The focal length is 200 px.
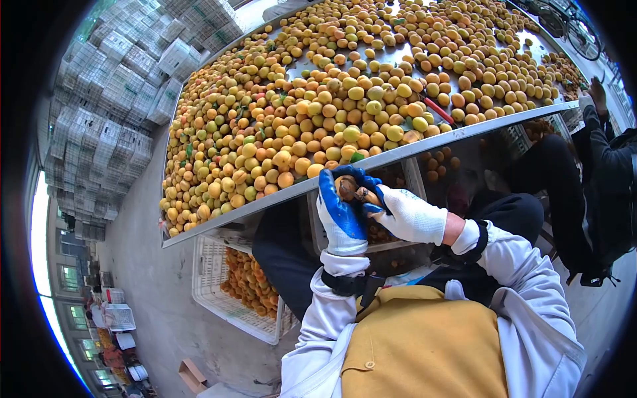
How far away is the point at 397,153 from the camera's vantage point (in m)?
0.423

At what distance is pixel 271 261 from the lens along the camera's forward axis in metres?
0.507

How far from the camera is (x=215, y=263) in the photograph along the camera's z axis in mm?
897

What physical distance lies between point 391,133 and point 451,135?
0.146 meters

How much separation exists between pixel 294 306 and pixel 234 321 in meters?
0.409

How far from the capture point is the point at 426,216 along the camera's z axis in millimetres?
276

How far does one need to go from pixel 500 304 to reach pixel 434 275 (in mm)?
219

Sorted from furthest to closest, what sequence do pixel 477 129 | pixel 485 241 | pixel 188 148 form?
pixel 188 148 → pixel 477 129 → pixel 485 241

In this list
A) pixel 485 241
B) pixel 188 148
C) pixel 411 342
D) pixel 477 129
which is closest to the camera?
pixel 411 342

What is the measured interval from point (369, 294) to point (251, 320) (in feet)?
2.228

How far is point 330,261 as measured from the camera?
32.1 centimetres

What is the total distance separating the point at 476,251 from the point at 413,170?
385 millimetres

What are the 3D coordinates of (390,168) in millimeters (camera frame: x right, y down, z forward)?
(248, -145, 884)

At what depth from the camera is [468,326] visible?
0.200 metres

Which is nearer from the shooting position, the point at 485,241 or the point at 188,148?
the point at 485,241

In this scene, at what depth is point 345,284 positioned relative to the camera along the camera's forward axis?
0.314 meters

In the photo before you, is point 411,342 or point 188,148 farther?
point 188,148

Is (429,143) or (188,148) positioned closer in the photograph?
(429,143)

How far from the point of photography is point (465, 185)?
733mm

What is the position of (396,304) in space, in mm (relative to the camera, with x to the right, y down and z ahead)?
(113, 191, 330)

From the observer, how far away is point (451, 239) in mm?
262

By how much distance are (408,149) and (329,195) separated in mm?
224

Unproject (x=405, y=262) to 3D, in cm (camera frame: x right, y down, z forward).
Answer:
(28.6, 24.9, 76.3)
